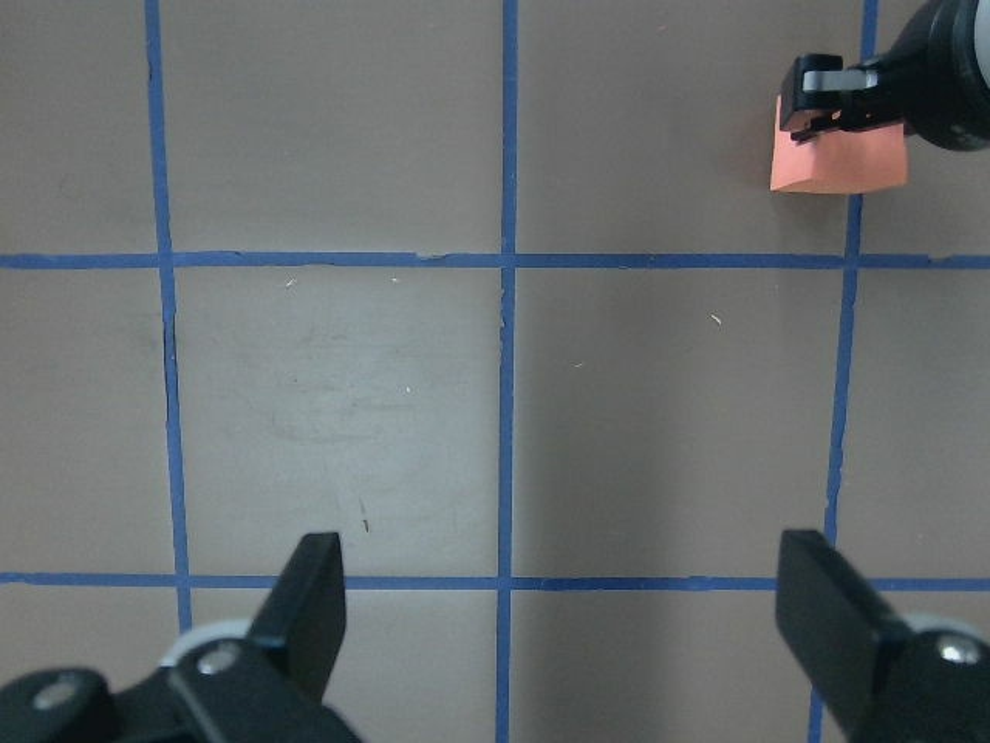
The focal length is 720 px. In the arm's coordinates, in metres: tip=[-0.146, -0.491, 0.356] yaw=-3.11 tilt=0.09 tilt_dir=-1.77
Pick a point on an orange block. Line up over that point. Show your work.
Orange block: pixel (836, 154)
Going straight down, the gripper lands at: (525, 363)
Gap right in the image ≈ 0.187 m
Gap up in the image ≈ 0.132 m
Image right, in the arm's axes = (cos(yaw), sin(yaw)) = (cos(-3.11), sin(-3.11)) = (-1.000, -0.032)
Image up, in the arm's axes = (-sin(yaw), cos(yaw)) = (0.032, -1.000)
Move = gap right × image right + gap up × image up = 0.187 × (-1.000, -0.032) + 0.132 × (0.032, -1.000) = (-0.183, -0.138) m
New position = tip + move = (-0.146, -0.491) + (-0.183, -0.138) = (-0.329, -0.629) m
Distance to move = √((-0.183)² + (-0.138)²) = 0.229 m
Already lined up (within 0.02 m)? 0.229 ≥ 0.02, so no
